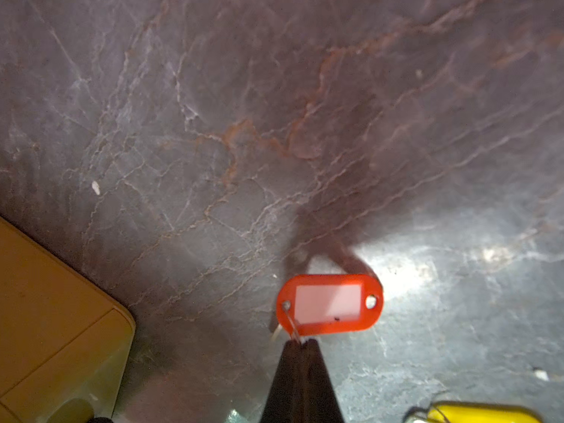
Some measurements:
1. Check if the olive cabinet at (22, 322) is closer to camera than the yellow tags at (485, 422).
no
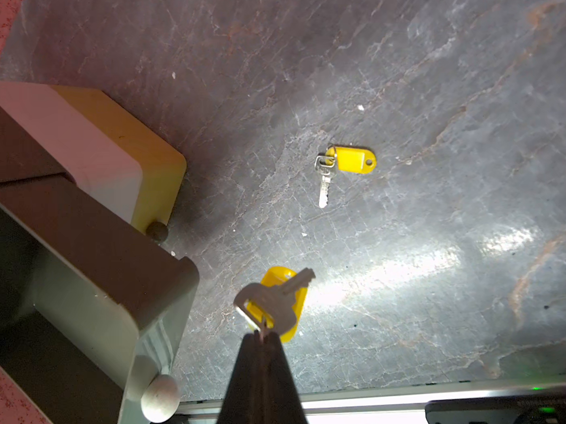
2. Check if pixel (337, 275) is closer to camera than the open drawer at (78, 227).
no
